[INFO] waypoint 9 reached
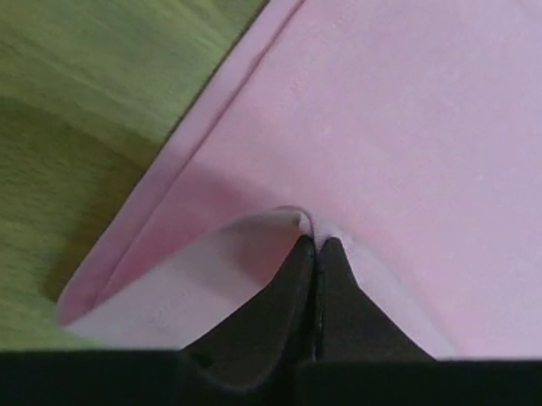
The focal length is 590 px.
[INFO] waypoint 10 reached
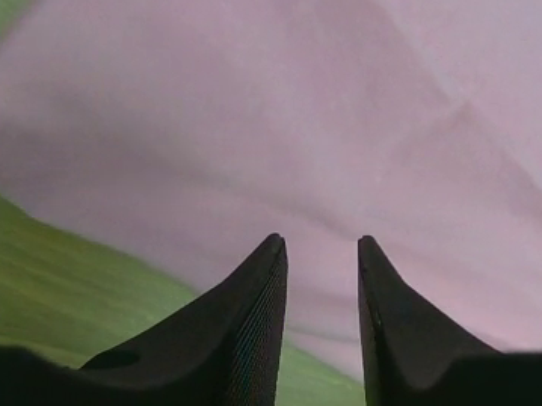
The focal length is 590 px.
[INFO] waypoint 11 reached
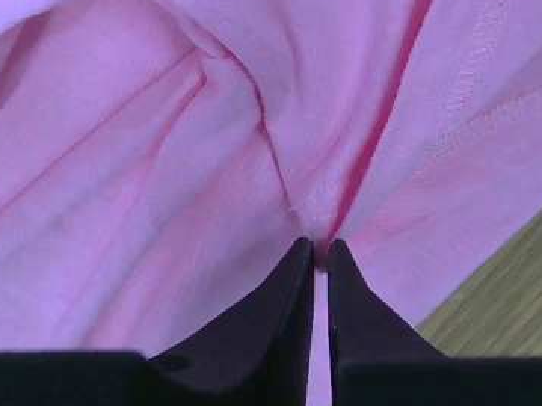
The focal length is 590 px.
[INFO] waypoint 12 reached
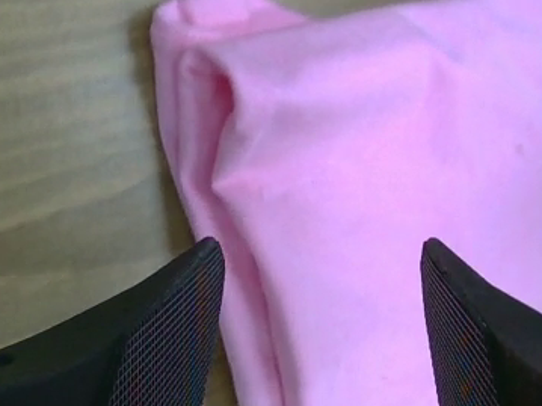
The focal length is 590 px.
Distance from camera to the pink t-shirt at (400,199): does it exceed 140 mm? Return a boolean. True
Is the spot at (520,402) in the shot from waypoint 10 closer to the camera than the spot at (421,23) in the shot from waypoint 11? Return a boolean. True
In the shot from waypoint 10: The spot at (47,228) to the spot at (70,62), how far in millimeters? 52
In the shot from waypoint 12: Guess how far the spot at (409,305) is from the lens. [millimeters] 251
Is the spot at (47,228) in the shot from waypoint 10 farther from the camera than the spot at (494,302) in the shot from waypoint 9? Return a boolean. False
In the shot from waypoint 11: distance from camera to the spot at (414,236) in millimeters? 171
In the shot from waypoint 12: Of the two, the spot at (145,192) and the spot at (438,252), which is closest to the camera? spot at (438,252)
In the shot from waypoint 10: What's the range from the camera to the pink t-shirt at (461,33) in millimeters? 226
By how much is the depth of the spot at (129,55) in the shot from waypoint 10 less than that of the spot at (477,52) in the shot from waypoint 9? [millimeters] 50
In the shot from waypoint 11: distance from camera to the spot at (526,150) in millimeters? 162
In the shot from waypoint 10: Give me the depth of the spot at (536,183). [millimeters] 256
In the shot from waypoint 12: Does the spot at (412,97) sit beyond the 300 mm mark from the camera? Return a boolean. False
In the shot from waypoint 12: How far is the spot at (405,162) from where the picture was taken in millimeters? 245
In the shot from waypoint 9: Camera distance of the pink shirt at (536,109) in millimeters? 262
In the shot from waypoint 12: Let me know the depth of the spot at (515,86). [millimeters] 269
